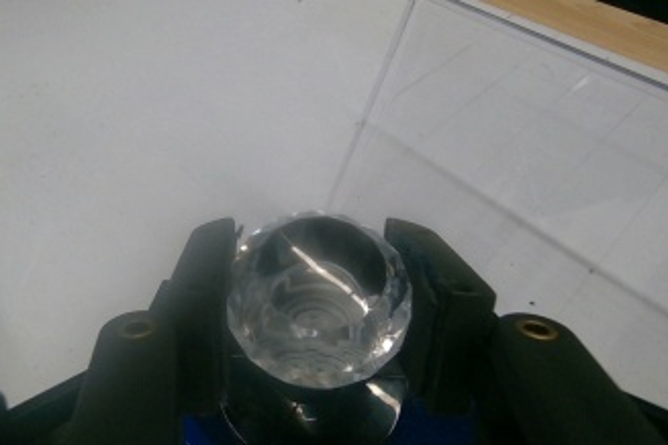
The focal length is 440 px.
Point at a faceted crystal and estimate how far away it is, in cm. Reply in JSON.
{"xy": [319, 297], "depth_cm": 8.7}
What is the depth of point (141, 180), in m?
0.204
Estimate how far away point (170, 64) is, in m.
0.258
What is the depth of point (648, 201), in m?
0.189
